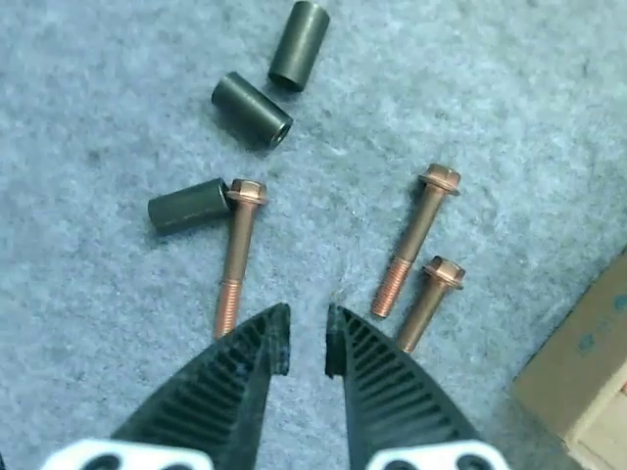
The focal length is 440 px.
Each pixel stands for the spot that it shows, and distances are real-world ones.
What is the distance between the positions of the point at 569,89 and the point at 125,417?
26.3cm

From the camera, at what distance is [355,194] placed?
209 mm

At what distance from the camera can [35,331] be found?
211mm

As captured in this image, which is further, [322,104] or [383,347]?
[322,104]

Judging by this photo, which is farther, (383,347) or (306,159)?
(306,159)

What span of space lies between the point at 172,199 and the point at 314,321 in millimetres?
86

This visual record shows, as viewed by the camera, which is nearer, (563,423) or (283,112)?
(563,423)

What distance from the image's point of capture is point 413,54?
208 millimetres

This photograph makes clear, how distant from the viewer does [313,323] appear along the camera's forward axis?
0.21m

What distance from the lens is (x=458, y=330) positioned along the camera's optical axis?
21.1cm

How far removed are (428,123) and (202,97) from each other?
0.352ft

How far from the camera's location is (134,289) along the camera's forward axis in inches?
8.28

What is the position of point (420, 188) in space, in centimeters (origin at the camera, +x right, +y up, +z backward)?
(4.6, 2.2, -20.9)

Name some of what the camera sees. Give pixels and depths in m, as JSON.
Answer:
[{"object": "lone bolt", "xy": [235, 257], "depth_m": 0.201}, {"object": "grey worktop", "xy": [509, 88], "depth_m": 0.209}]

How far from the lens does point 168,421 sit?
83mm

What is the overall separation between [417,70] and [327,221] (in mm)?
82

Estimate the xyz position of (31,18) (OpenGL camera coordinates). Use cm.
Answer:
(-13.7, 10.2, -20.6)

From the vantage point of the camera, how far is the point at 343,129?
208mm
